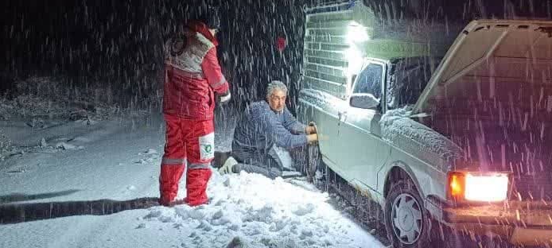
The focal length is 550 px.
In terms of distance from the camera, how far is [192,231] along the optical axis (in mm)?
4952

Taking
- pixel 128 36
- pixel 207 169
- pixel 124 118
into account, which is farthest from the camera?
pixel 128 36

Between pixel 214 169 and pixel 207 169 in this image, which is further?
pixel 214 169

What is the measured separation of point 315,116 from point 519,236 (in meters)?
3.75

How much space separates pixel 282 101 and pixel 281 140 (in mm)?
512

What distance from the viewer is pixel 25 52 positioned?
1046 inches

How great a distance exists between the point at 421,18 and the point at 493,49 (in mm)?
2159

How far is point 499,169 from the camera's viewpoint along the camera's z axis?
3.99 meters

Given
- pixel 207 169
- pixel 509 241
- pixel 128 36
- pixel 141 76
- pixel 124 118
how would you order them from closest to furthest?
pixel 509 241 → pixel 207 169 → pixel 124 118 → pixel 141 76 → pixel 128 36

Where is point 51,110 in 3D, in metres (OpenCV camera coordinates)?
(-5.39, -0.32, 13.92)

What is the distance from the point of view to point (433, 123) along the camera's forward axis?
188 inches

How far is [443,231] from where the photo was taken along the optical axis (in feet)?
14.4

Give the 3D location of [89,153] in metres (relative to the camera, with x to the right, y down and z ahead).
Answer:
(-2.96, 0.47, 9.10)

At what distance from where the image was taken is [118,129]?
39.9 ft

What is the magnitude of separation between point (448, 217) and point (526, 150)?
900 mm

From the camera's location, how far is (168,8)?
97.2 feet

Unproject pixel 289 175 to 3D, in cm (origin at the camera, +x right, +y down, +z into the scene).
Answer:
(19, 67, 714)

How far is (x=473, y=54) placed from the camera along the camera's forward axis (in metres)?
4.89

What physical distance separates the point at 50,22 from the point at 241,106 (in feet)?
56.4

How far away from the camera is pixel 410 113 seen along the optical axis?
506cm

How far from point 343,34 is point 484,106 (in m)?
2.19

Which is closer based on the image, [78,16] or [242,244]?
[242,244]

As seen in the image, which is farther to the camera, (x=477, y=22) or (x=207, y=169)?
(x=207, y=169)
